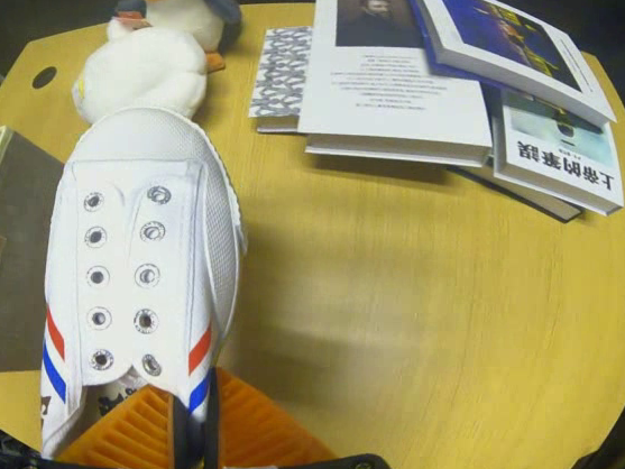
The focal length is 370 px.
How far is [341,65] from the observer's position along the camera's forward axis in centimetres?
32.0

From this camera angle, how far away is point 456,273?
353mm

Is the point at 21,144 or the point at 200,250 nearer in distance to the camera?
the point at 200,250

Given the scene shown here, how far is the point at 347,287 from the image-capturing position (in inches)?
14.05

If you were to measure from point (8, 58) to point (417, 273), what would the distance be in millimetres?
1083

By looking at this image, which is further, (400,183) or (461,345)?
(400,183)

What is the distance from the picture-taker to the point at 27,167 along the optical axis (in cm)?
26.7

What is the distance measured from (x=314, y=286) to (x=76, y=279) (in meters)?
0.267

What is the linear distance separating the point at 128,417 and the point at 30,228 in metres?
0.295

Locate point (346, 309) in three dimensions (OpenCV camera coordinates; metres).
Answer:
(0.035, 0.081, 0.351)

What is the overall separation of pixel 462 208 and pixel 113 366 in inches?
14.24

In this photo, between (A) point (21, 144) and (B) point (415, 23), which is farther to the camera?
(B) point (415, 23)

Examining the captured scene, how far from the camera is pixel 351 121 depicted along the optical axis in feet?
0.983

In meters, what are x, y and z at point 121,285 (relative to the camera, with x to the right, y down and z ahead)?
(-0.064, 0.021, 0.112)

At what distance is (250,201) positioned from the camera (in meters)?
0.386

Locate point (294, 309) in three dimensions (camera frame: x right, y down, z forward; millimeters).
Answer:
(-15, 83, 353)

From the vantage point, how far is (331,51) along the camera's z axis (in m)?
0.328

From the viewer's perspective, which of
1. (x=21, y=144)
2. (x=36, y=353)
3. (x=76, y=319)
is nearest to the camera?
(x=76, y=319)

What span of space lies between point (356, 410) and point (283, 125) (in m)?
0.340

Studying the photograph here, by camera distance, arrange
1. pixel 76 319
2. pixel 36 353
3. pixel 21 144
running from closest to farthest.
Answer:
pixel 76 319 → pixel 21 144 → pixel 36 353

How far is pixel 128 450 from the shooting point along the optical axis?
75 mm

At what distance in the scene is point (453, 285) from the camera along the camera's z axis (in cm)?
35.0

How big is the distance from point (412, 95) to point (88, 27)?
64.6 centimetres
